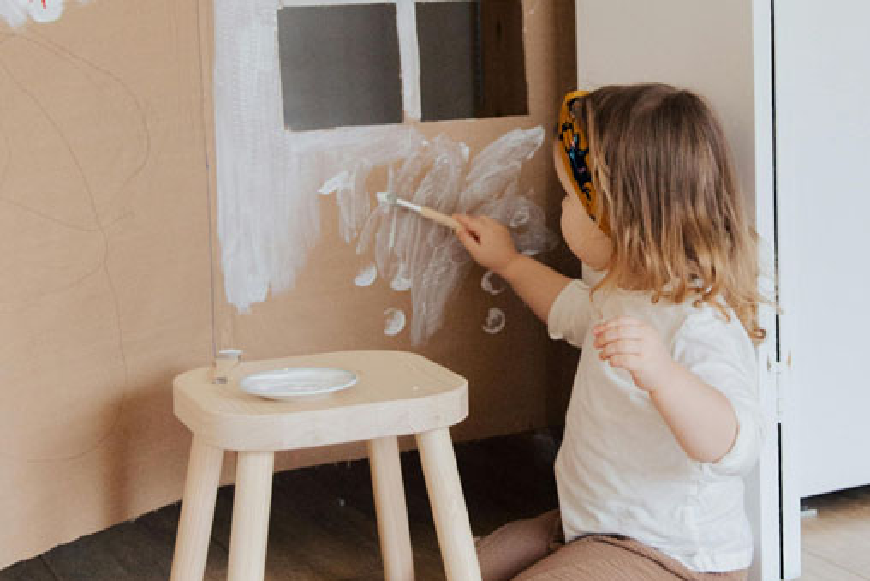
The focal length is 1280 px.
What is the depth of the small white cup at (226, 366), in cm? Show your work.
Edge pixels: (238, 348), (215, 383)
Physical span ≈ 3.5 cm
Apparent span = √((238 - 215)² + (383 - 348)²) = 42 px
Distance = focal length · physical span / apparent span = 1280 · 3.5 / 42 = 106.7 cm
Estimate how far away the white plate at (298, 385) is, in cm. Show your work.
Edge pixels: (239, 386), (357, 380)
Physical span ≈ 9.9 cm
Apparent span = √((357 - 239)² + (386 - 380)²) = 118 px
Distance = focal length · physical span / apparent span = 1280 · 9.9 / 118 = 107.4 cm
